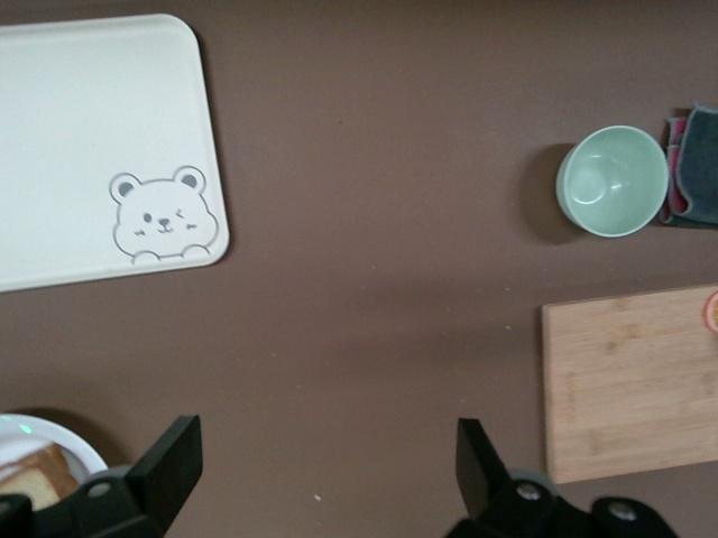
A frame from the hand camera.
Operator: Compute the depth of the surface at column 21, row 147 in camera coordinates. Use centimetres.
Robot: approximately 46.7 centimetres
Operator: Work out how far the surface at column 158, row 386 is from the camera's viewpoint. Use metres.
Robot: approximately 0.515 metres
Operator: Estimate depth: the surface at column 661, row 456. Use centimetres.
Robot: approximately 56.5 centimetres
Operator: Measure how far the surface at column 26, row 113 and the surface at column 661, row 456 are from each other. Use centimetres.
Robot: approximately 86.6 centimetres
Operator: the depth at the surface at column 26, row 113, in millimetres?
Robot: approximately 463 millimetres
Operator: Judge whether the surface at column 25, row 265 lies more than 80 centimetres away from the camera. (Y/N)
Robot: N
